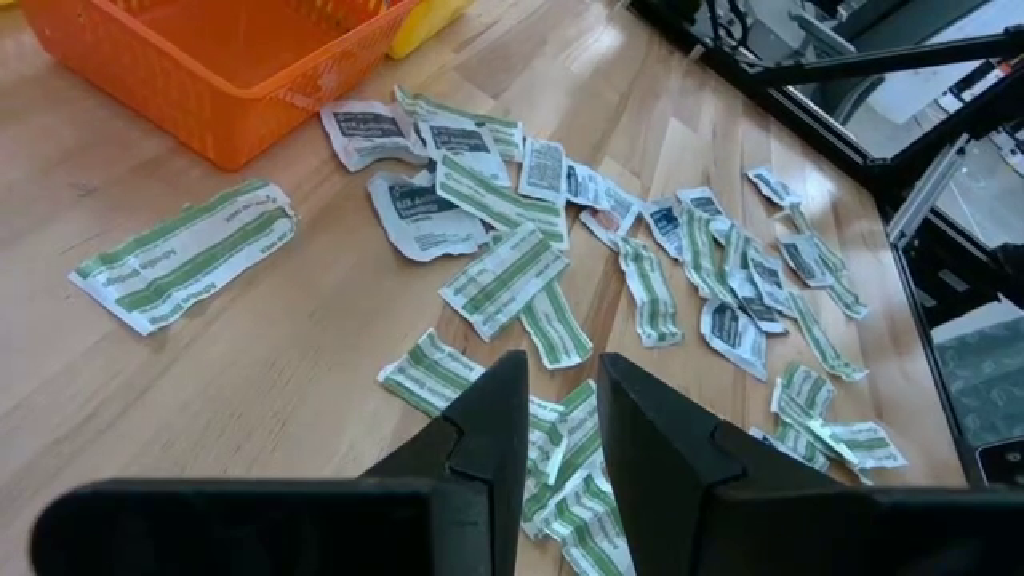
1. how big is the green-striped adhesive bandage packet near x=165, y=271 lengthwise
About 8.3 cm
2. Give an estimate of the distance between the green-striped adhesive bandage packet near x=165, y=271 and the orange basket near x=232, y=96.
About 7.1 cm
